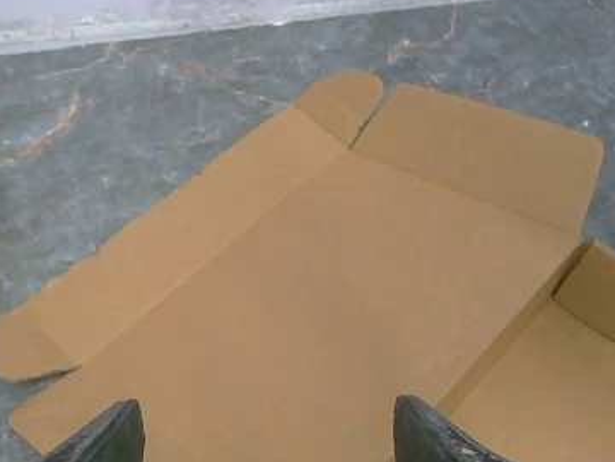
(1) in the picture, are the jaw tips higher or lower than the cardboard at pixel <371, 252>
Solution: lower
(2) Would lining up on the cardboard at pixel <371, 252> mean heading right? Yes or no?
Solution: yes
